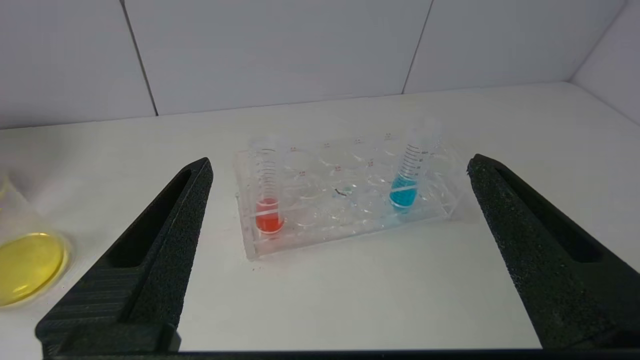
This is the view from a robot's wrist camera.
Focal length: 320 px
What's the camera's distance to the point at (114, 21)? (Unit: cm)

~36.5 cm.

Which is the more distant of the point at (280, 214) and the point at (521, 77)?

The point at (521, 77).

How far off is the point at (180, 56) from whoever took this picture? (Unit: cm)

~41.5 cm.

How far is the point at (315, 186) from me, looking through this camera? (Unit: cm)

~41.0 cm.

